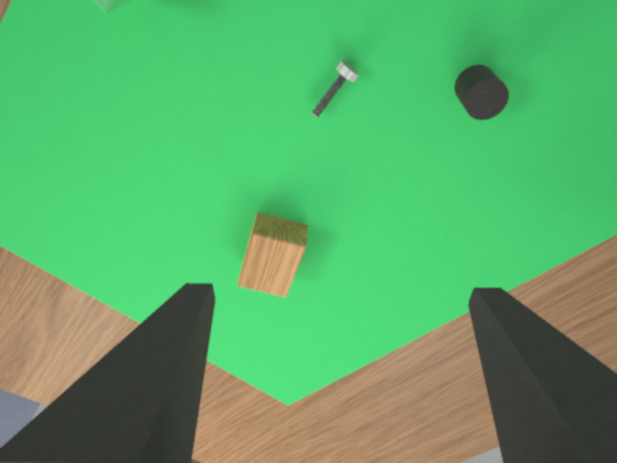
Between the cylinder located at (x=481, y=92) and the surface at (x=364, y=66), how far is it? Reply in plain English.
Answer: Roughly 2.8 inches.
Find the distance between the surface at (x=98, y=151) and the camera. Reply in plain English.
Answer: 12.2 inches, roughly.
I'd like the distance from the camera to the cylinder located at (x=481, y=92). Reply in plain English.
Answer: Close to 9.6 inches.
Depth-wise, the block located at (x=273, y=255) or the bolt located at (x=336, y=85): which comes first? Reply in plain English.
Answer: Closer: the bolt
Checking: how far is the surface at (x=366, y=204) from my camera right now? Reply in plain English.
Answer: Roughly 12.9 inches from the viewpoint.
